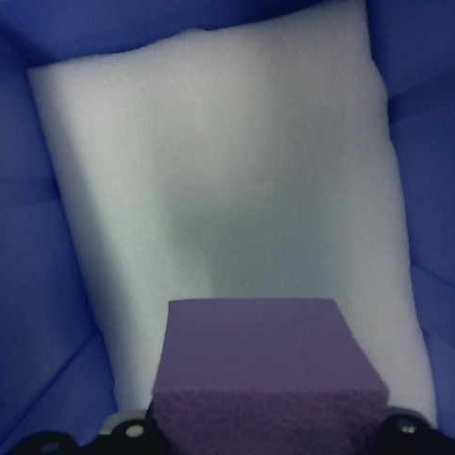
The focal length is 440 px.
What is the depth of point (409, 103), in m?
0.196
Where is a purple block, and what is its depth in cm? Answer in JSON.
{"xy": [271, 376], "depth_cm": 13.0}
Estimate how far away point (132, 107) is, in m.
0.220
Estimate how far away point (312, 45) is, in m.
0.213
